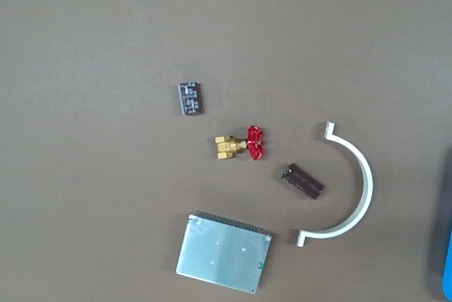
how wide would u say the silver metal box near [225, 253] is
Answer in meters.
0.133 m
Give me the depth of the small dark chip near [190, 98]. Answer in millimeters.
606 mm
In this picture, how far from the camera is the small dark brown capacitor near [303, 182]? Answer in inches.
24.1 in
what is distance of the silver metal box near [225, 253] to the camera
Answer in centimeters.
62.2 cm
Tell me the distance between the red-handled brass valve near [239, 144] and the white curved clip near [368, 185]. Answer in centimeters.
20.5 cm
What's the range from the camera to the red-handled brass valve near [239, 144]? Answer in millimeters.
611 mm
